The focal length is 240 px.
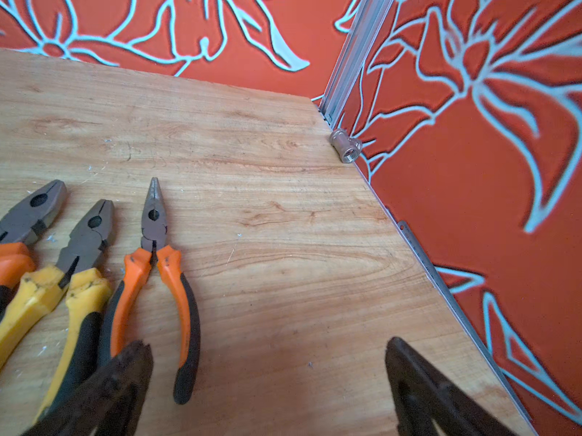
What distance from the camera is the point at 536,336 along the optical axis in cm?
25.1

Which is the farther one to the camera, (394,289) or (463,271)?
(463,271)

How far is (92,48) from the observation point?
1.120 ft

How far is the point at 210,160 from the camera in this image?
27.3 cm

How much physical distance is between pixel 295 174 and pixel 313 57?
0.287 m

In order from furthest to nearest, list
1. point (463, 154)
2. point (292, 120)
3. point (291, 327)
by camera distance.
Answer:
point (292, 120) > point (463, 154) > point (291, 327)

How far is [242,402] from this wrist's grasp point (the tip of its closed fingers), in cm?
7.7

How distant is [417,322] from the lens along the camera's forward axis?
0.231m

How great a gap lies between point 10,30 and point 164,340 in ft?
1.555

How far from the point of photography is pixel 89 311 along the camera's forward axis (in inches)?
5.30

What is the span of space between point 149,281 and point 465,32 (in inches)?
16.18

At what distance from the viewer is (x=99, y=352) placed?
0.127 meters

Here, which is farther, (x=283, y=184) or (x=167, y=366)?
(x=283, y=184)

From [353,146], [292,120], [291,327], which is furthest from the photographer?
[292,120]

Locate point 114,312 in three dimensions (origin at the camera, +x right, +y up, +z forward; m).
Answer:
(-0.108, -0.053, 0.139)

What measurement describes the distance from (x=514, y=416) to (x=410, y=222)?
20.9cm

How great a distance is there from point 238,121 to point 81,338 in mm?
295

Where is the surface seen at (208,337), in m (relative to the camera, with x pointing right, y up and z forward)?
(-0.056, -0.075, 0.161)

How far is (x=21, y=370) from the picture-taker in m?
0.119

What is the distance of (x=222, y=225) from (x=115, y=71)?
29.9 cm

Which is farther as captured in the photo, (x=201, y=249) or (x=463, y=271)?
(x=463, y=271)

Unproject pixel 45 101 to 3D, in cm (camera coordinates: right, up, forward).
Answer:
(-27.6, 12.2, 24.4)

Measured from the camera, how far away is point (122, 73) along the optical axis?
12.91 inches

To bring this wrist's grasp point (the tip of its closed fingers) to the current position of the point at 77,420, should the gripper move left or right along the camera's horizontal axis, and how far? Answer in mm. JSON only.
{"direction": "left", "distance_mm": 44}

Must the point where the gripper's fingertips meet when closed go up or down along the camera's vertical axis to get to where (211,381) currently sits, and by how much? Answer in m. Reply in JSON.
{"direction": "down", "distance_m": 0.044}

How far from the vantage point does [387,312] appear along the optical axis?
0.742ft

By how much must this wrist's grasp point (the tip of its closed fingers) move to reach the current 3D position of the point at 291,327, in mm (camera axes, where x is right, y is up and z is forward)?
(9, -28, 90)
